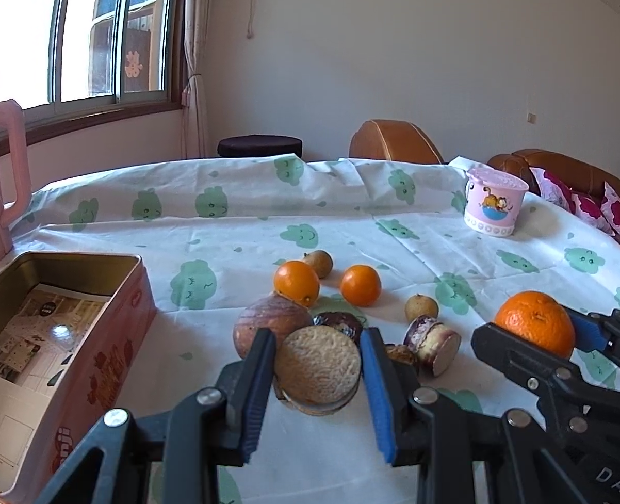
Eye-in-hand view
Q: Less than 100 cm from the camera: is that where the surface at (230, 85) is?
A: No.
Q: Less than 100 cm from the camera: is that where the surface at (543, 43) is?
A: No.
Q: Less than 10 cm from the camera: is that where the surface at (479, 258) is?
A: No.
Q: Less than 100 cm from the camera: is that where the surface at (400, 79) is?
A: No.
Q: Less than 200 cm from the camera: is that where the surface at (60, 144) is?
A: Yes.
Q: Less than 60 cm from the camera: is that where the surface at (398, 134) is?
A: No.
